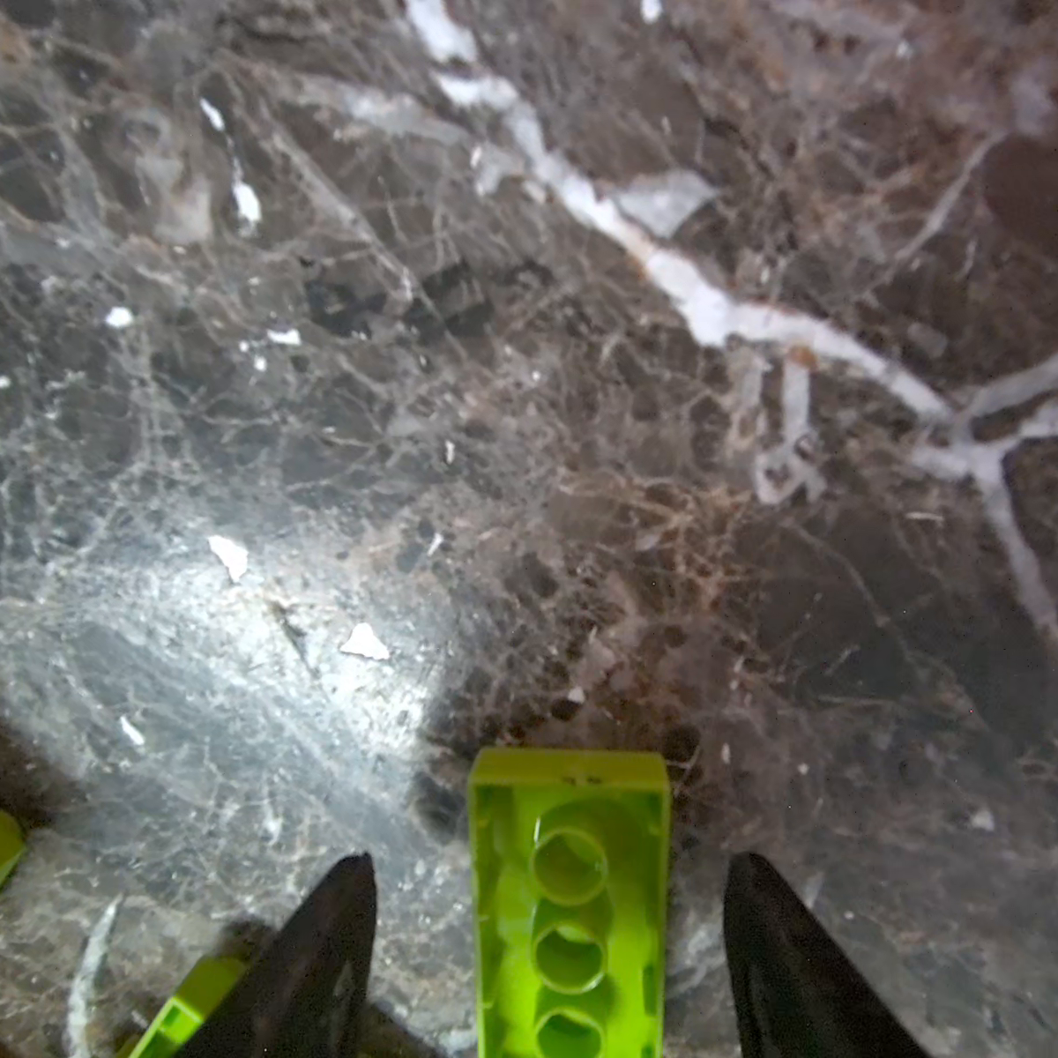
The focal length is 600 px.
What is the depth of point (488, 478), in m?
0.099
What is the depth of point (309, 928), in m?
0.075
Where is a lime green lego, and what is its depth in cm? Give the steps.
Pixel: (566, 809)
Endpoints: (476, 903), (666, 903)
Apparent span = 666 - 476 = 190 px
Real span ~ 3.2 cm
Depth = focal length * real span / apparent span = 600 * 3.2 / 190 = 10.1 cm
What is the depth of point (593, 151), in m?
0.089
